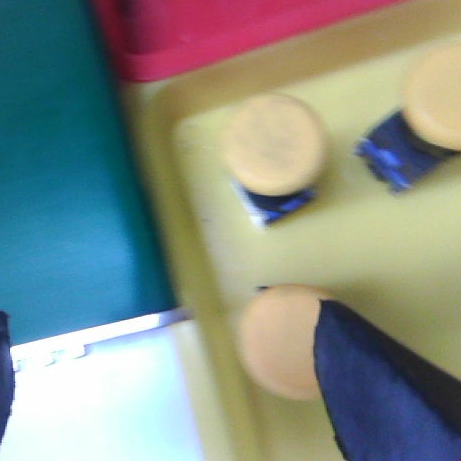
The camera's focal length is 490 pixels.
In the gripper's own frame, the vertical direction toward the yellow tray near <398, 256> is down.
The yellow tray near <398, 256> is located 6.5 inches from the end effector's fingertips.
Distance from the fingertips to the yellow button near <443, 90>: 5.2 inches.
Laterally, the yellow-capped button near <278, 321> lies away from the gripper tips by 1.5 inches to the right.
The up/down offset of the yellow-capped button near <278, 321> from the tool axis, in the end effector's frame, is 0.9 inches down.
